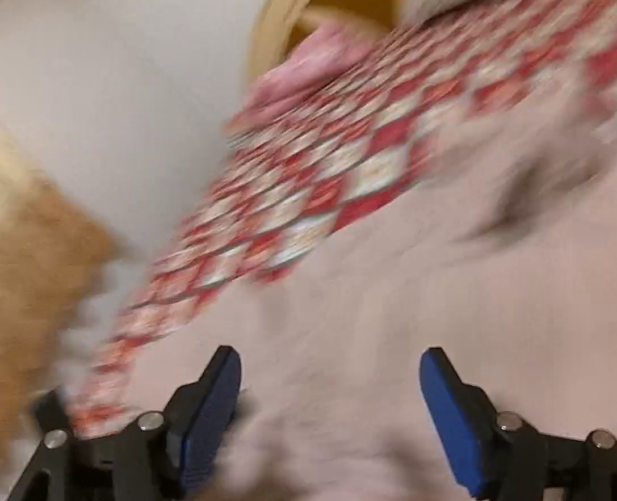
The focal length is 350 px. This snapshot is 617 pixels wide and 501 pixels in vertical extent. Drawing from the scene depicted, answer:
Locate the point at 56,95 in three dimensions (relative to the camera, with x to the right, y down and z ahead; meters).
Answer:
(-1.423, -0.881, 1.406)

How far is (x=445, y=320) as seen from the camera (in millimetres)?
196

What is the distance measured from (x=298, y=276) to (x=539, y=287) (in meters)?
0.22

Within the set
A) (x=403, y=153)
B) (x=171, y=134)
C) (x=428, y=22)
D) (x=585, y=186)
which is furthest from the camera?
(x=171, y=134)

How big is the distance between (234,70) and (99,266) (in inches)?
48.97

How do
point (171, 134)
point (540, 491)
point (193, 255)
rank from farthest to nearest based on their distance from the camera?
point (171, 134)
point (193, 255)
point (540, 491)

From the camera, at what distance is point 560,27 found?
372mm

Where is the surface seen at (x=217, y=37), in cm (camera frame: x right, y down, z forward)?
(-50.0, -114.5, 155.7)

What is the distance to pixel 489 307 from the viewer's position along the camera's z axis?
0.18m

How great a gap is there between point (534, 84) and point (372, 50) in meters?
0.84

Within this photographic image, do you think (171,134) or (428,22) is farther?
(171,134)

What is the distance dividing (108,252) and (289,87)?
3.865 ft

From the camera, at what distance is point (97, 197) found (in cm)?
155.0

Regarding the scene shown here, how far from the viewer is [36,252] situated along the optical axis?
1.25 m

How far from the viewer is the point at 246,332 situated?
1.009 ft

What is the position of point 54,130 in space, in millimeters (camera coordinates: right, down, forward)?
(-1365, -652, 1392)

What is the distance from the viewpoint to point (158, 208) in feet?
5.92

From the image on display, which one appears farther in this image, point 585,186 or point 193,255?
point 193,255

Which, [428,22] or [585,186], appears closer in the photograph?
[585,186]

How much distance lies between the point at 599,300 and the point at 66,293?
5.864ft

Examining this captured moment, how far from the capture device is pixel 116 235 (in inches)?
63.17

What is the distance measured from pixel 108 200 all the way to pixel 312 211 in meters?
1.58

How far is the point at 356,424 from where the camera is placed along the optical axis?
17.8 cm
